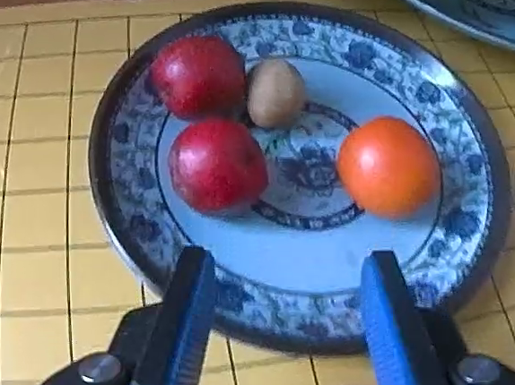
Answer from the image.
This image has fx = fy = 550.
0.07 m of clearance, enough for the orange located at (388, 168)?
Yes

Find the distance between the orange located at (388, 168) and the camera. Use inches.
The depth of the orange located at (388, 168) is 6.6 in.

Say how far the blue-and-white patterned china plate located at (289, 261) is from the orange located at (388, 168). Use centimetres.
The distance of the blue-and-white patterned china plate located at (289, 261) from the orange located at (388, 168) is about 4.3 cm.

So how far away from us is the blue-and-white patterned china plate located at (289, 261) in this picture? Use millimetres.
The camera is separated from the blue-and-white patterned china plate located at (289, 261) by 171 mm.

